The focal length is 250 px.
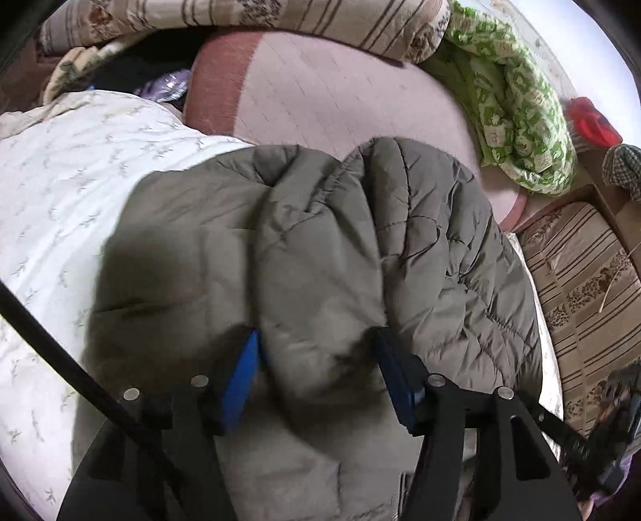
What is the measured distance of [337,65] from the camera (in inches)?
10.65

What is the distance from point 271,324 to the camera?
0.115 metres

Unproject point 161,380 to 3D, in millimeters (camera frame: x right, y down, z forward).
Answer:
(-78, 56, 94)

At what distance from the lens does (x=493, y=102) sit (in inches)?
11.34

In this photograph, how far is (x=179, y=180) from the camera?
0.548ft

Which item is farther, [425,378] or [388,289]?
[388,289]

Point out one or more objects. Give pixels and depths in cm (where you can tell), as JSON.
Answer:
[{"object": "pink mat", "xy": [341, 92], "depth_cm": 29.0}, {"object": "grey-green quilted puffer jacket", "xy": [321, 248], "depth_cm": 12.6}, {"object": "green patterned quilt", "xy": [517, 104]}, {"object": "striped cushion", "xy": [585, 280]}]

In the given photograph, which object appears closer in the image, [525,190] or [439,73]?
[439,73]

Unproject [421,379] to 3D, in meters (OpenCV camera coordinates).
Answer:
(0.036, 0.039, 0.075)

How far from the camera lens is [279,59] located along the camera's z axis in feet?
0.827

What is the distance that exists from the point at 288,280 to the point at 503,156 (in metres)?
0.467

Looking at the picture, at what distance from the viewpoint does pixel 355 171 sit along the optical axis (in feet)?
0.524

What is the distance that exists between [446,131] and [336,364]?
0.427m

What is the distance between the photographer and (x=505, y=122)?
29.0cm

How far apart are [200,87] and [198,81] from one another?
1.2 centimetres

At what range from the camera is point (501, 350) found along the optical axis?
150mm

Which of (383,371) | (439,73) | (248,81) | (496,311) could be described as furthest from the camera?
(439,73)

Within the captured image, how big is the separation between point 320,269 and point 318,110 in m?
0.293
